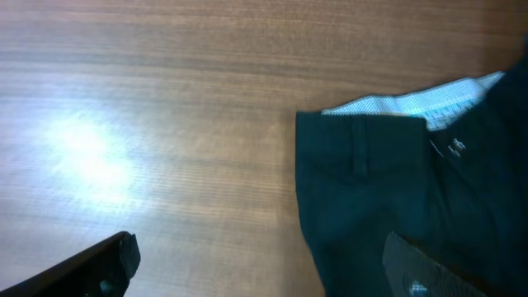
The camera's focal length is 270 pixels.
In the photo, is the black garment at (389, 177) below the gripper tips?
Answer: no
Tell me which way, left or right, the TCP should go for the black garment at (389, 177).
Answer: right
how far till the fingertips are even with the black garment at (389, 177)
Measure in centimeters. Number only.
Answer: 10.5
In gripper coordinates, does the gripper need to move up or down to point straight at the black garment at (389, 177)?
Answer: down
